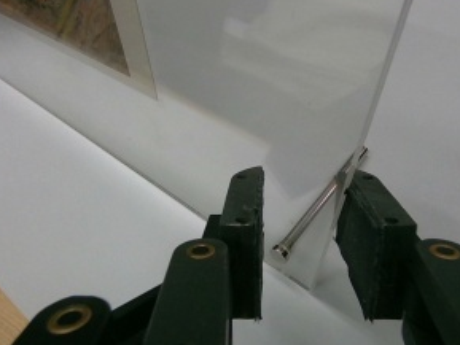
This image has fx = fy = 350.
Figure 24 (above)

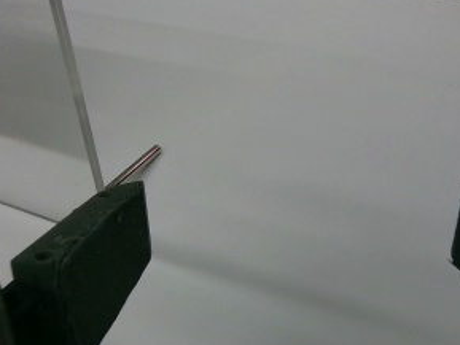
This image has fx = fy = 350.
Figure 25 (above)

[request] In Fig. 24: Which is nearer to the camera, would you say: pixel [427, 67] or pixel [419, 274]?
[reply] pixel [419, 274]
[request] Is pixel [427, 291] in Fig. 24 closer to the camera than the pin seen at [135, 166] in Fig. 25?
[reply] yes
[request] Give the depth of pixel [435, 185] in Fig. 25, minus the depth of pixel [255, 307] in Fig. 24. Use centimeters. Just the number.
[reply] 11.6
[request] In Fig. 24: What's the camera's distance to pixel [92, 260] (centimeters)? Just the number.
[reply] 15.2
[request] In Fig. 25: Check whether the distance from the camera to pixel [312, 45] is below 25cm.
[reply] no
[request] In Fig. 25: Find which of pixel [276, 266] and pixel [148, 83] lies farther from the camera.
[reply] pixel [148, 83]
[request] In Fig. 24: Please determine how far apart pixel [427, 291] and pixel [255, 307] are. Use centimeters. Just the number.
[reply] 3.7
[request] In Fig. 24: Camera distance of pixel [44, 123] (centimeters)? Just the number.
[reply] 20.6
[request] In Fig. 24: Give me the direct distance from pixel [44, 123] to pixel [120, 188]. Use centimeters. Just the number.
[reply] 7.1
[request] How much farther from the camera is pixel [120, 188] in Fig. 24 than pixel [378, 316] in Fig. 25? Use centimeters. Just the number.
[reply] 2.4
